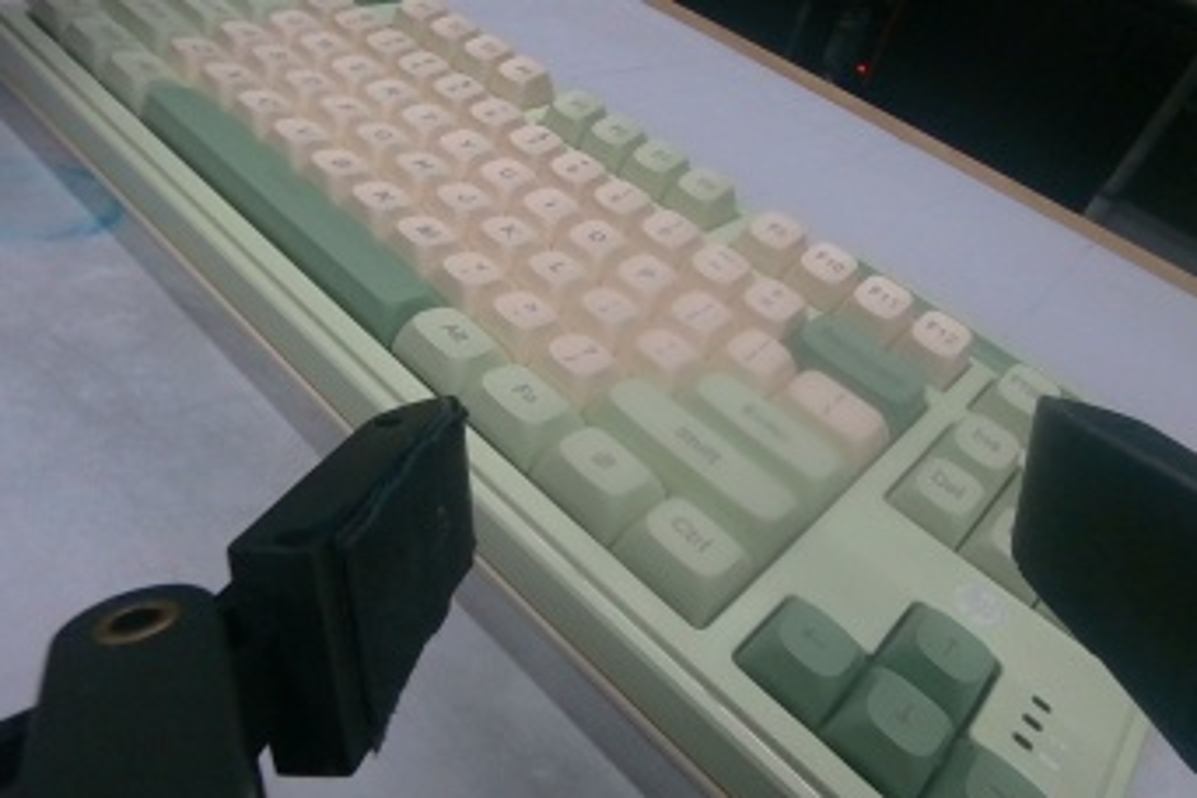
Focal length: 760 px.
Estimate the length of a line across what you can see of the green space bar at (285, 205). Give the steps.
Real size: about 1.7 cm
Edge pixels: (262, 232), (307, 182)
Apparent size = sqrt((307 - 262)^2 + (232 - 182)^2) = 67 px
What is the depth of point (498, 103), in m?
0.24
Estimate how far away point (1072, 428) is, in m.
0.09
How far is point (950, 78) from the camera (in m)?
1.64
